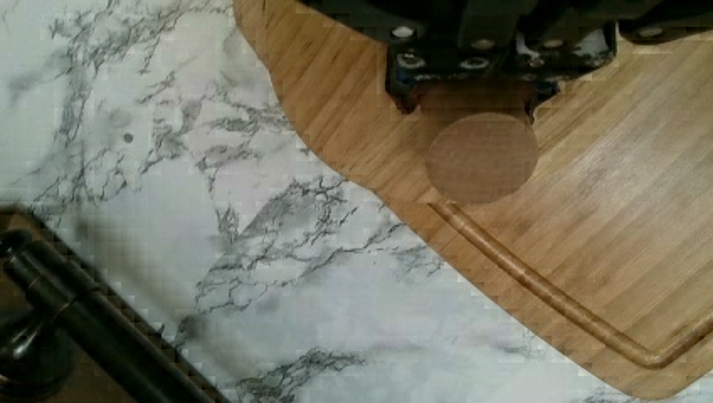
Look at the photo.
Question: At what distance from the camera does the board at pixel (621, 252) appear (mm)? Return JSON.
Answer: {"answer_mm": 243}

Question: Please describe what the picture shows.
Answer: The picture shows a dark gripper above a grooved wooden board with a round, flat-looking brown object, on a white surface with grey marble-like veining, with a dark metallic fixture at the lower left.

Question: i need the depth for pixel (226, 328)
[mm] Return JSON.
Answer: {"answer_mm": 316}

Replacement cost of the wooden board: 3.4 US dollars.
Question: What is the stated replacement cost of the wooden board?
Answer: The stated replacement cost of the wooden board is 3.4 US dollars.

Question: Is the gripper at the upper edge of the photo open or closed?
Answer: Partly open, with its jaws apart.

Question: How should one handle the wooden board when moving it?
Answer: It should be supported with a firm grip on its edges and kept level so that nothing slides off.

